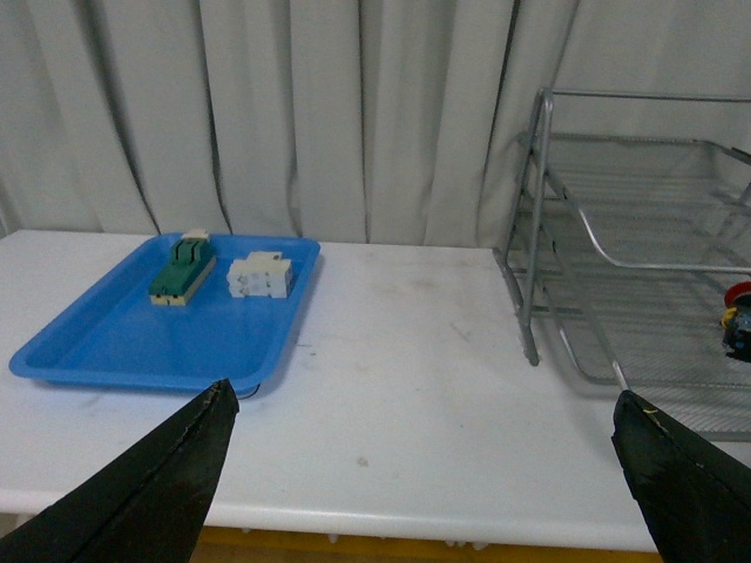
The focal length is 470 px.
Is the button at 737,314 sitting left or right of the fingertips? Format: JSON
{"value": "right"}
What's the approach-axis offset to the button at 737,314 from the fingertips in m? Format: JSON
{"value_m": 0.234}
